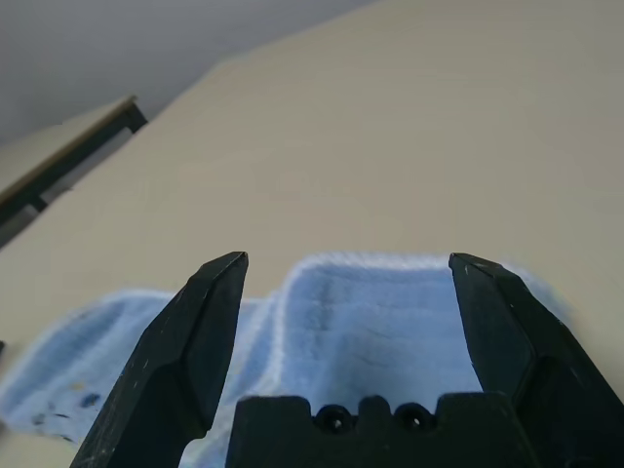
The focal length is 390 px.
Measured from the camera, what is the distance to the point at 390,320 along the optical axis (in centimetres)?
18.6

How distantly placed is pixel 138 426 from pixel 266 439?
25 millimetres

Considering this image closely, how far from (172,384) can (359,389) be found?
11.3 centimetres

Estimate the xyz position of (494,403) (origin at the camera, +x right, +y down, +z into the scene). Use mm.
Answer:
(32, 28, 65)

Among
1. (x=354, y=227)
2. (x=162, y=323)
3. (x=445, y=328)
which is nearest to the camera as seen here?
(x=162, y=323)

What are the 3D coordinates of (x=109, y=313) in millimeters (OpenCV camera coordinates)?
(-156, 61, 305)

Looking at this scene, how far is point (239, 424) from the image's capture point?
0.064m

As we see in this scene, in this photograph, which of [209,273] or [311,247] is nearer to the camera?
[209,273]

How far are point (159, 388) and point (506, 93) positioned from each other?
0.376 m

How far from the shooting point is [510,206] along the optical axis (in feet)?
0.762

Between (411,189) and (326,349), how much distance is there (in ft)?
0.489

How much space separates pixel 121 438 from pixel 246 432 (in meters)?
0.022

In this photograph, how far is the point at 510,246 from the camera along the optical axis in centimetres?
20.8

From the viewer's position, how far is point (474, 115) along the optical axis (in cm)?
33.7

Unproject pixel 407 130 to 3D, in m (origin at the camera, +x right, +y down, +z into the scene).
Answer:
(0.094, -0.100, 0.366)

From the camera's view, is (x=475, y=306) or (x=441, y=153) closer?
(x=475, y=306)

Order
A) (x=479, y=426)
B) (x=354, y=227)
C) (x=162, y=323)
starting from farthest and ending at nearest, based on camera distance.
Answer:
(x=354, y=227) → (x=162, y=323) → (x=479, y=426)

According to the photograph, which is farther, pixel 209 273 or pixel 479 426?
pixel 209 273

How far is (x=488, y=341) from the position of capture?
3.77 inches

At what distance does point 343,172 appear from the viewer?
1.146 ft

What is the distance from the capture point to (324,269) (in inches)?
7.50

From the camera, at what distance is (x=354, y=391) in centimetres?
17.2

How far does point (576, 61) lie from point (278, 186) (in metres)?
0.289
